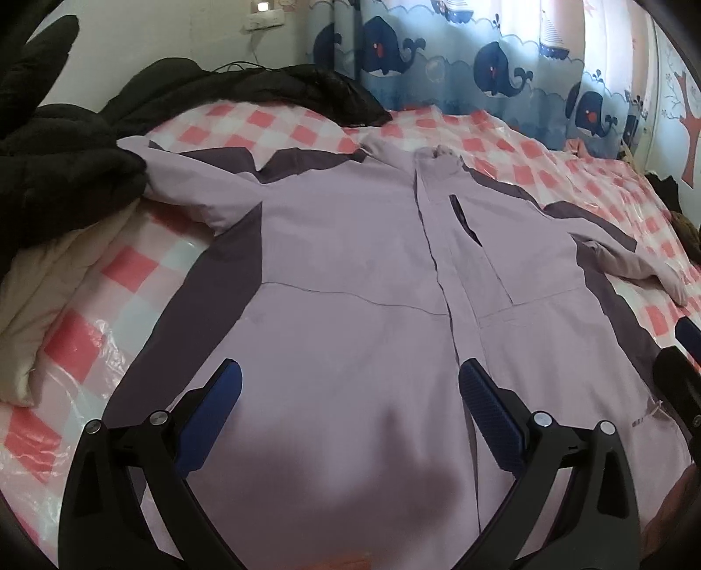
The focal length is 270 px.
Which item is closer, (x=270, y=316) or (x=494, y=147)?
(x=270, y=316)

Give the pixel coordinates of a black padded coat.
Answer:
(65, 149)

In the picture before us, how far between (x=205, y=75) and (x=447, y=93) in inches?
30.34

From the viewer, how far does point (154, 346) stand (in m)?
0.192

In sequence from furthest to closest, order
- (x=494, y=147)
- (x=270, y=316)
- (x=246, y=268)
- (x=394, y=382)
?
(x=494, y=147) → (x=246, y=268) → (x=270, y=316) → (x=394, y=382)

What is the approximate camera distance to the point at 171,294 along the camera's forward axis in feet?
0.823

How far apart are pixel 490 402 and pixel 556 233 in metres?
0.359

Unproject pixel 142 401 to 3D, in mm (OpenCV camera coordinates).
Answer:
(-160, 90, 153)

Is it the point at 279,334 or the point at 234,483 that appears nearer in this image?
the point at 234,483

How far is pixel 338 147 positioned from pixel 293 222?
325 millimetres

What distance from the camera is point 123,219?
0.249 m

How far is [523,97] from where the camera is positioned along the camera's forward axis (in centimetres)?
66.7

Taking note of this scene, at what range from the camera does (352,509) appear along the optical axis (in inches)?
4.77

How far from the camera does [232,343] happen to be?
8.00 inches

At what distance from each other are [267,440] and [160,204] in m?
0.336

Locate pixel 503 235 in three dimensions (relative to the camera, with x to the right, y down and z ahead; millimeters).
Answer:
(211, -69, 321)

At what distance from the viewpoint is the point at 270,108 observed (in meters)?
0.528

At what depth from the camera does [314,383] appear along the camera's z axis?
0.183 metres

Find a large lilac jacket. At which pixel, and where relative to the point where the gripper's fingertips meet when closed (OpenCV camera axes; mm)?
[350, 272], offset (3, -49, 140)

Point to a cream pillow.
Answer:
(48, 298)
